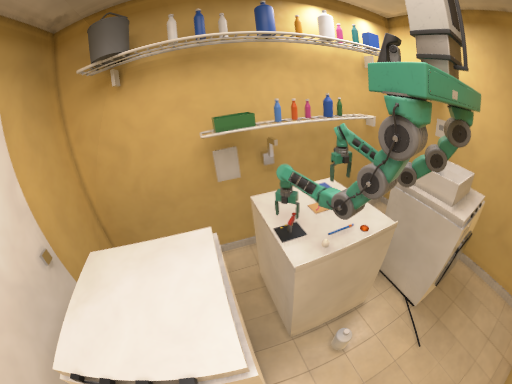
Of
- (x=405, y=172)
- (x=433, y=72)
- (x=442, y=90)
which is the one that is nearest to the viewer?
(x=433, y=72)

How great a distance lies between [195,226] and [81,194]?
4.028 ft

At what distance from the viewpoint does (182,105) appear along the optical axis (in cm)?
151.0

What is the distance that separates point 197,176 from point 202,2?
5.241ft

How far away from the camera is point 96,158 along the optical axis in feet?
4.69

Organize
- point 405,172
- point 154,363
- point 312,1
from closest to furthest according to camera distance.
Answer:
1. point 154,363
2. point 405,172
3. point 312,1

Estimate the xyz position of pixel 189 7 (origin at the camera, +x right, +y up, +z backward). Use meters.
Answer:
(-0.551, 1.529, -1.132)

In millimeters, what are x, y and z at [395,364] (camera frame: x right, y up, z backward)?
(1022, -1264, -850)

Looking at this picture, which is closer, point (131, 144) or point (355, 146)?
point (355, 146)

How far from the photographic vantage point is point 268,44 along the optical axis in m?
1.47

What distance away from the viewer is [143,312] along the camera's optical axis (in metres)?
0.56

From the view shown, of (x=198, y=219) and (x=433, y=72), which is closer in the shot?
(x=433, y=72)

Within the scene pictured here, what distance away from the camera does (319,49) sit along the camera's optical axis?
159.6 cm

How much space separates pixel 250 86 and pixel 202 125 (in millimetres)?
537

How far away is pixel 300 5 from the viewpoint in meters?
1.34

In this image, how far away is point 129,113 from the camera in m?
1.39

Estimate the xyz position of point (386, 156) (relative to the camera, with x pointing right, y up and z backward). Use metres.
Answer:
(0.345, 0.094, -0.457)

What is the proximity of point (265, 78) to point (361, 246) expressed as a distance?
152.2 centimetres

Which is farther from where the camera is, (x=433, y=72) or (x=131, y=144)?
(x=131, y=144)

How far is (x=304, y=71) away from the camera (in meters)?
1.67

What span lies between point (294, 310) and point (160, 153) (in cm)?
159.1

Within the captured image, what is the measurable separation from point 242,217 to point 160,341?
170.3 centimetres

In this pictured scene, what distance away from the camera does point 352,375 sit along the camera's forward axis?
89.3 cm
